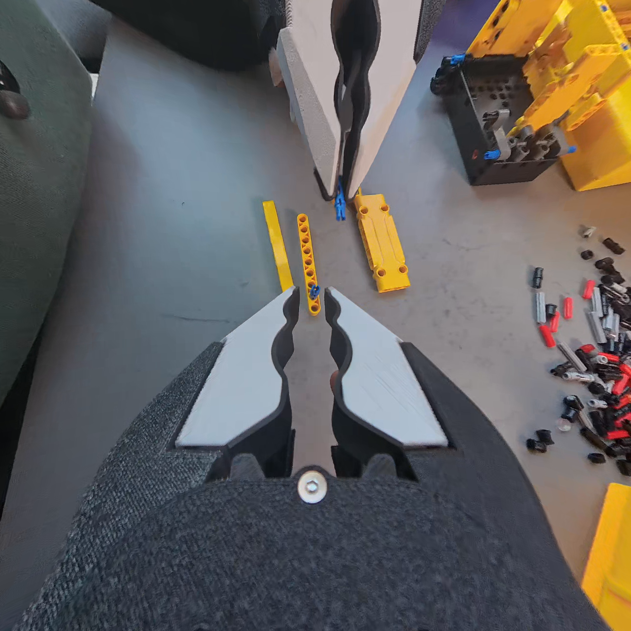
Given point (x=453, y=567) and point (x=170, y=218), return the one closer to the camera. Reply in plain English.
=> Point (x=453, y=567) is the nearer one.
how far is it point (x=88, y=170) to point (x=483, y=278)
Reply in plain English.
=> Roughly 29.1 cm.
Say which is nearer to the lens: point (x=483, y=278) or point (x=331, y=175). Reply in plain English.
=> The nearer one is point (x=331, y=175).
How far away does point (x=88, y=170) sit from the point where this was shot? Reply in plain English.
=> 18.1 cm from the camera.
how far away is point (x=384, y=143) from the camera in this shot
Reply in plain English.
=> 21.6 cm or so.
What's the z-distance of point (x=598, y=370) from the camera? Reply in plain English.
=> That's 18.9 cm.
